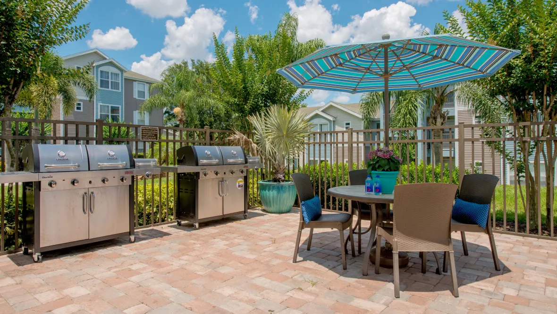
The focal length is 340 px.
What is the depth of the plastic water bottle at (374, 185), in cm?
348.6
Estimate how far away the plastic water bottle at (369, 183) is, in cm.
353.3
